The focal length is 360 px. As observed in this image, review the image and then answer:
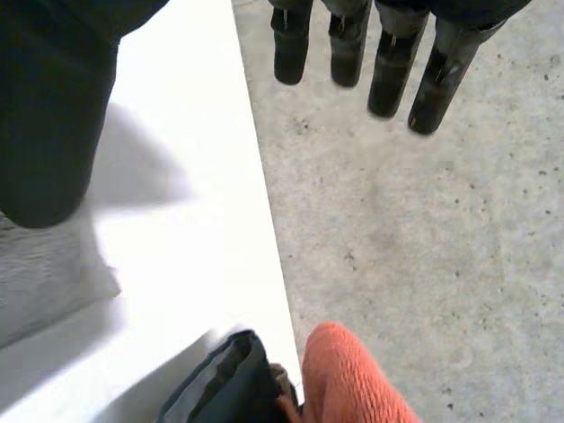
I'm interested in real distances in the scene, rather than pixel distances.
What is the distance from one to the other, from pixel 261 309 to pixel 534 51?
47.2 centimetres

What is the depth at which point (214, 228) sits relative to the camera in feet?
1.10

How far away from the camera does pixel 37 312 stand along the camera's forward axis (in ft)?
0.49

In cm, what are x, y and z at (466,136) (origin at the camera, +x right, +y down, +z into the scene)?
(24.7, -10.1, 47.3)

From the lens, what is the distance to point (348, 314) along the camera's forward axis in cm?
52.9

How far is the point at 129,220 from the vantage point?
218mm

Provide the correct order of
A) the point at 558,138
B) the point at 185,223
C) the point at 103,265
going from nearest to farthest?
the point at 103,265, the point at 185,223, the point at 558,138

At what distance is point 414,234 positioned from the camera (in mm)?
498

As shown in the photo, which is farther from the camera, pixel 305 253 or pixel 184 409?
pixel 305 253

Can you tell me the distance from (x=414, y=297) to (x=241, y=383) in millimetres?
377

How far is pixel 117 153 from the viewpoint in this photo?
0.22 m

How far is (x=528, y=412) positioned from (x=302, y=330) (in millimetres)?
321

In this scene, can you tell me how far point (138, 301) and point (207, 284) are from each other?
0.301ft

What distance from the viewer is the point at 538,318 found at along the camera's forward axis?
0.47 meters

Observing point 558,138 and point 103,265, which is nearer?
point 103,265

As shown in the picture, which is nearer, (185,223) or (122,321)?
(122,321)

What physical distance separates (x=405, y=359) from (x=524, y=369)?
5.96 inches

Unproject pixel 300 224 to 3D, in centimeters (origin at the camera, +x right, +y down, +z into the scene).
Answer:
(2.8, 2.0, 53.6)

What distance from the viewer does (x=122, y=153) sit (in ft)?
0.73

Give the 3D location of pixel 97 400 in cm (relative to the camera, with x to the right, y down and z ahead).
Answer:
(-9.0, 9.2, 17.0)

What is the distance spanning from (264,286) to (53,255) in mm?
312

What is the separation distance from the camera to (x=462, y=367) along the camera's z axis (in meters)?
0.50

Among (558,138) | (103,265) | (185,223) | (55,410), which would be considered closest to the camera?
(55,410)
